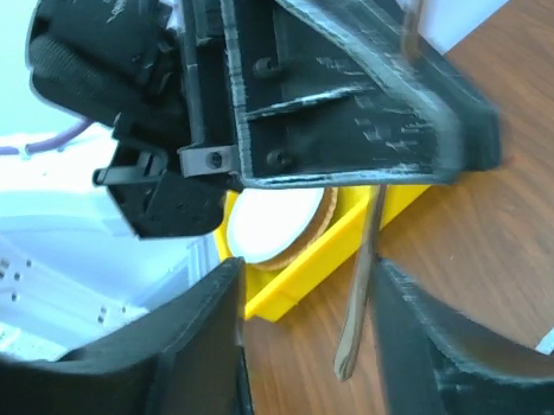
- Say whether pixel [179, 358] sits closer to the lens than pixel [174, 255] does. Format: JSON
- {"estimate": true}
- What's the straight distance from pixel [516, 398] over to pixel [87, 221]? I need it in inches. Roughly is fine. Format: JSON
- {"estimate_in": 12}
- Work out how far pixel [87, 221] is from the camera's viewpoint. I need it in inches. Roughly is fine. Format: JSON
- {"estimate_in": 12}
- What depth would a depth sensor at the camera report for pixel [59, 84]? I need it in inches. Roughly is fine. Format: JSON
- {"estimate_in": 9}
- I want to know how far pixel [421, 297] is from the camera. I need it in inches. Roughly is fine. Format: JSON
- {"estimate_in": 4}
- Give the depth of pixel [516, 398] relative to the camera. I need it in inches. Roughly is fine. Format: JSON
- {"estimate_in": 2}
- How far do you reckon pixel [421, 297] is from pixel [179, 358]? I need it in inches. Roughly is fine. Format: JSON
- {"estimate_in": 2}
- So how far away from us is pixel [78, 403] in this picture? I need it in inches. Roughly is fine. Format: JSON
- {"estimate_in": 2}
